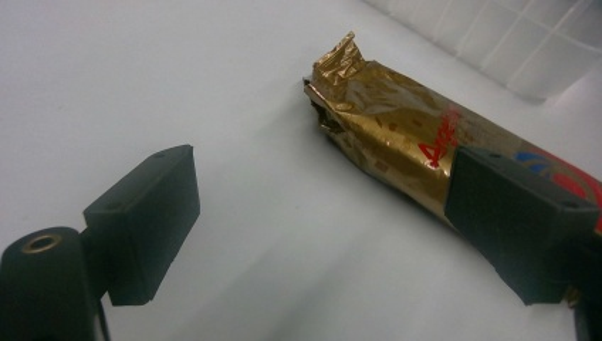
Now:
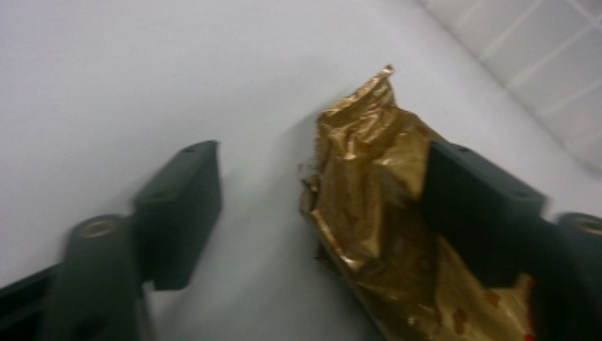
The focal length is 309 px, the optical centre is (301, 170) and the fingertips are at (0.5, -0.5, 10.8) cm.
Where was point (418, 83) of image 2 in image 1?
[385, 56]
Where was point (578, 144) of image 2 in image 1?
[517, 85]
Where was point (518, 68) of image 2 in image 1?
[457, 40]
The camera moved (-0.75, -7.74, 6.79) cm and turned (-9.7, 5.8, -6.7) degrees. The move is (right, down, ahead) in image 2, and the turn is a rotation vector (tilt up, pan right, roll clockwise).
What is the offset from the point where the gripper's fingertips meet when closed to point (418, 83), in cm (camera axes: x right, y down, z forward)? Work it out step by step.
Match in image 1: (385, 56)
Lens distortion: small
Corrected for the turn = (385, 56) rotated by (9.7, -5.8, 6.7) degrees = (374, 6)
Shift in y = 6 - 83 = -77 px
Pixels from centre = 6 - 170 = -164 px
Depth = (focal length * move down - pixels from centre * move ahead) / shift = (309 * (-7.74) - (-164) * 6.79) / (-77) = (-2391.66 - (-1113.56)) / (-77) = -1278.1 / (-77) = 16.6 cm
Right of the camera = (x - centre x) * depth / focal length = (418 - 301) * 16.6 / 309 = 6.3 cm
Down from the camera = (y - centre y) * depth / focal length = (83 - 170) * 16.6 / 309 = -4.7 cm
From the fingertips = (right, down, depth) - fingertips = (6.3, -4.7, 16.6) - (0.5, -0.5, 10.8) = (5.8, -4.2, 5.8) cm
Is that point where the fingertips would close? no
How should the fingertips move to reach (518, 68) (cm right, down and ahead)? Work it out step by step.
Match in image 1: (457, 40)
Lens distortion: small
Corrected for the turn = (457, 40) rotated by (9.7, -5.8, 6.7) degrees = (448, 0)
Shift in x = 448 - 518 = -70 px
Pixels from centre = 448 - 301 = 147 px
Depth = (focal length * move right - pixels from centre * move ahead) / shift = (309 * (-0.75) - 147 * 6.79) / (-70) = (-231.75 - 998.13) / (-70) = -1229.88 / (-70) = 17.6 cm
Right of the camera ≈ 12.5 cm
Down from the camera ≈ -5.9 cm
From the fingertips = (right, down, depth) - fingertips = (12.5, -5.9, 17.6) - (0.5, -0.5, 10.8) = (12.0, -5.4, 6.8) cm
Is that point where the fingertips would close? no
